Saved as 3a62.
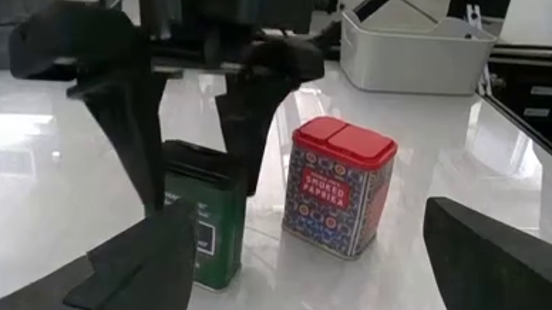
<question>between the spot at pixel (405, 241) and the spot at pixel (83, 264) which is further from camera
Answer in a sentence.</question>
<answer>The spot at pixel (405, 241) sits farther back.</answer>
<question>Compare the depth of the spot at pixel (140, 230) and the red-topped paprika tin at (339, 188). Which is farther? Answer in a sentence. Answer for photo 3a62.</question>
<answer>The red-topped paprika tin at (339, 188), it's more distant.</answer>
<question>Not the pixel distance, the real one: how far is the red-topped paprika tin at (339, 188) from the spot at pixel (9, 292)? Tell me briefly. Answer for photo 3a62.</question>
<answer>Roughly 21.8 centimeters.</answer>
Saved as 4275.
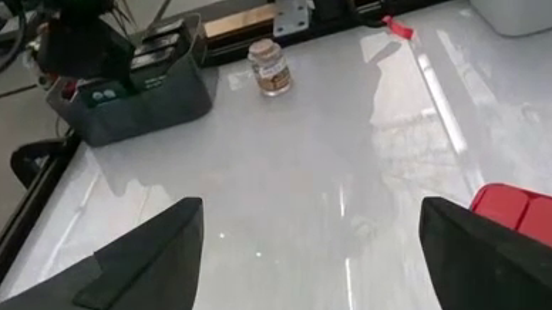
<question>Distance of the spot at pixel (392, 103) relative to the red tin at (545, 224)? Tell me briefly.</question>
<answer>26.7 centimeters or so.</answer>
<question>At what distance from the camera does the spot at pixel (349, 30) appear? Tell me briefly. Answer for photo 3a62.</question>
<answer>Roughly 65.8 centimeters from the viewpoint.</answer>
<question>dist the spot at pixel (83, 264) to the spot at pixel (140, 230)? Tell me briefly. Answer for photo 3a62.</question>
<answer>Best guess: 1.4 centimeters.</answer>
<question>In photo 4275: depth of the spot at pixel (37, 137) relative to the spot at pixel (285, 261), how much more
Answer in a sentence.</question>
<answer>Depth difference is 237.0 centimeters.</answer>
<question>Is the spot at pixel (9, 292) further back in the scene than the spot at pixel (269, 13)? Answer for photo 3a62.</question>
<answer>Yes</answer>
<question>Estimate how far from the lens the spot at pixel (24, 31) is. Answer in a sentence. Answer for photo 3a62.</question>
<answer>The camera is 20.2 centimeters from the spot at pixel (24, 31).</answer>
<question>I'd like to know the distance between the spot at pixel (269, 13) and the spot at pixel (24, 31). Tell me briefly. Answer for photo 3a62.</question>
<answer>About 11.2 centimeters.</answer>
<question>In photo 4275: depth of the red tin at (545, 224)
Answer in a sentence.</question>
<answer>The red tin at (545, 224) sits about 22.4 centimeters away.</answer>
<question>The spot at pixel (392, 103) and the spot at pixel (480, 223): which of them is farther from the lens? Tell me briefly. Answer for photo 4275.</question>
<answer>The spot at pixel (392, 103), by depth.</answer>
